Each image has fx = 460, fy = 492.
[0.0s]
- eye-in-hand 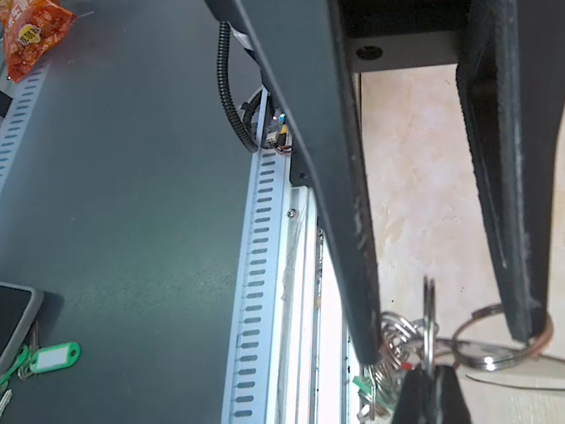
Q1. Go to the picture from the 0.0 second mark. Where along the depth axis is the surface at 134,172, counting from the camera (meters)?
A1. around 0.646 m

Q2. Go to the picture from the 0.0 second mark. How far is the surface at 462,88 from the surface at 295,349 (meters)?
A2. around 0.397 m

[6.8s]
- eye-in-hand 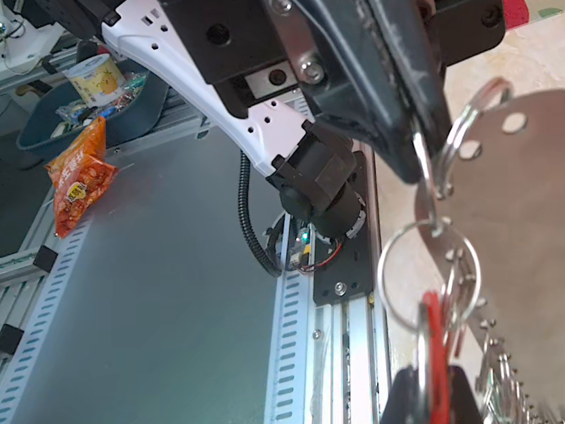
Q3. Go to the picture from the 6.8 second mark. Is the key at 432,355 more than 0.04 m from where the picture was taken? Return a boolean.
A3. true

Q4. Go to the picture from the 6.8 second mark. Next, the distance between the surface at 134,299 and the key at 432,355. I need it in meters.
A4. around 0.659 m

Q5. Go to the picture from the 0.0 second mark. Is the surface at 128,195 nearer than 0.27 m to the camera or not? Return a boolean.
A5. false

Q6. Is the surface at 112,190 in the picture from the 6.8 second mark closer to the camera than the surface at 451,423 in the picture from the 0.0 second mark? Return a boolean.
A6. false

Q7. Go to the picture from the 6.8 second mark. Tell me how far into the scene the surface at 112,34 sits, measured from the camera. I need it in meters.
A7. around 0.445 m

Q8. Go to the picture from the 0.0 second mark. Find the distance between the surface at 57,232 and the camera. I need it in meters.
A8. around 0.656 m

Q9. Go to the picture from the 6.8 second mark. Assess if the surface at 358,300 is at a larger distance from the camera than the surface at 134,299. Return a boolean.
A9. false

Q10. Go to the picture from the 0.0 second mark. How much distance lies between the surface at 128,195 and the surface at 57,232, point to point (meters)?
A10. around 0.087 m

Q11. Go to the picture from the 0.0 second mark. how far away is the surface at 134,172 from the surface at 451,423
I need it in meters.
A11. around 0.609 m

